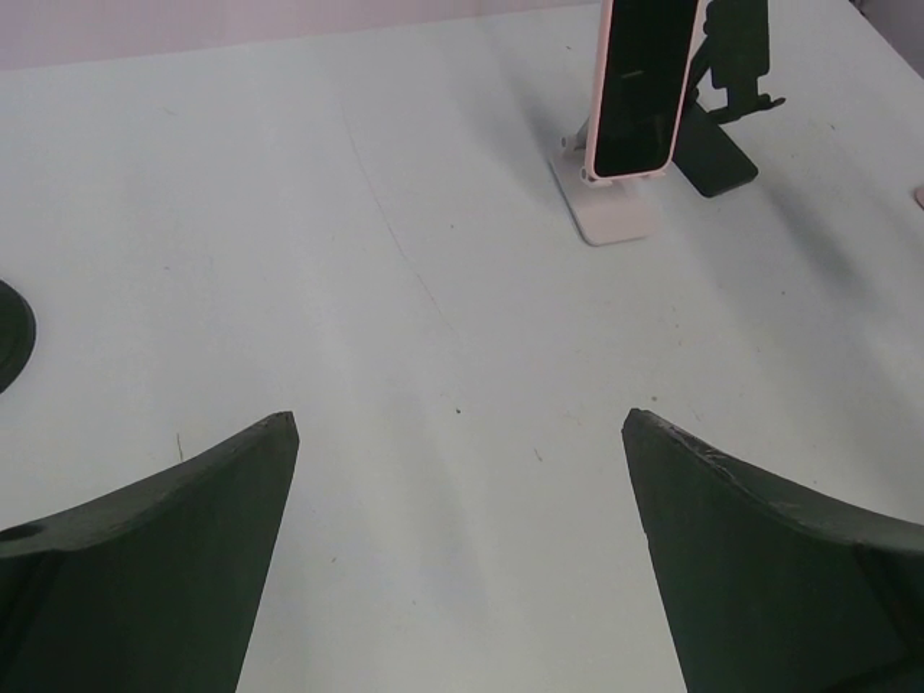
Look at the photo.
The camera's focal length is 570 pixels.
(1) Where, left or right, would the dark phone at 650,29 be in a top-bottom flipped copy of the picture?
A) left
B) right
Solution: B
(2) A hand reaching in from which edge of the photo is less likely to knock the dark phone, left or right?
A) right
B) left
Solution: B
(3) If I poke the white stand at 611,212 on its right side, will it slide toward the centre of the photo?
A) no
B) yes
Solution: B
